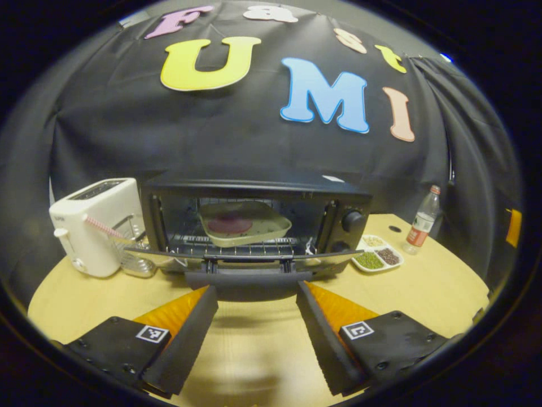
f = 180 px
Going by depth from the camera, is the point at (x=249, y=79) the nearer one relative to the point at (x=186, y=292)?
no
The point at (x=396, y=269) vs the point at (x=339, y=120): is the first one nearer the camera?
yes
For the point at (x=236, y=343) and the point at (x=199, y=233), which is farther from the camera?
the point at (x=199, y=233)
